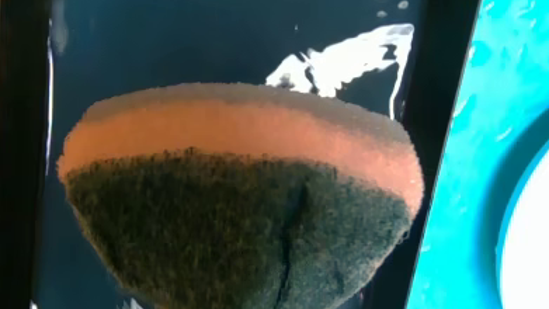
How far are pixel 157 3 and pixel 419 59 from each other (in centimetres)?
12.4

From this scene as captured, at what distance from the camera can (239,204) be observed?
2.50 inches

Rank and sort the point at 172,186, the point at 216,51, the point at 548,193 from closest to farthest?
1. the point at 172,186
2. the point at 216,51
3. the point at 548,193

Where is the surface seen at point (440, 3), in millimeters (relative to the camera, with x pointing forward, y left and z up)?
(210, -72, 66)

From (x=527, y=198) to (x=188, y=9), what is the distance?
19.1cm

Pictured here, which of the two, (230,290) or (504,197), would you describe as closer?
(230,290)

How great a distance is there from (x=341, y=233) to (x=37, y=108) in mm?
189

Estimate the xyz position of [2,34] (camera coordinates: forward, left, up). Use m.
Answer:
(0.173, 0.107, 0.047)

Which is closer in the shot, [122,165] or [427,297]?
[122,165]

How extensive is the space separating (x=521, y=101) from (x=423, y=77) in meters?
0.06

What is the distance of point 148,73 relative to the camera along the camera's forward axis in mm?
214

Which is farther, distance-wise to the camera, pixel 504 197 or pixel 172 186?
pixel 504 197

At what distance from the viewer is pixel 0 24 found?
0.563 feet

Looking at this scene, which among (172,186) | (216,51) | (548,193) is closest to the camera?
(172,186)

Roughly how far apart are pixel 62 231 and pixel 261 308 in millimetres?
187

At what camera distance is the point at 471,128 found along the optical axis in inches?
9.20

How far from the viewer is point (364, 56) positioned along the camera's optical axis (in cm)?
22.1

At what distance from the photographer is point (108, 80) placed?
21.3 cm

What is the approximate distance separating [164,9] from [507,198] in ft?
0.64

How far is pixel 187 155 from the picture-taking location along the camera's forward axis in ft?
0.21

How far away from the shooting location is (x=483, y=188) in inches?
9.40

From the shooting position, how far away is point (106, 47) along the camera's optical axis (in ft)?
0.69

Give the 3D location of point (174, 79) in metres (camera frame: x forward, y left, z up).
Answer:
(0.216, 0.048, 0.035)
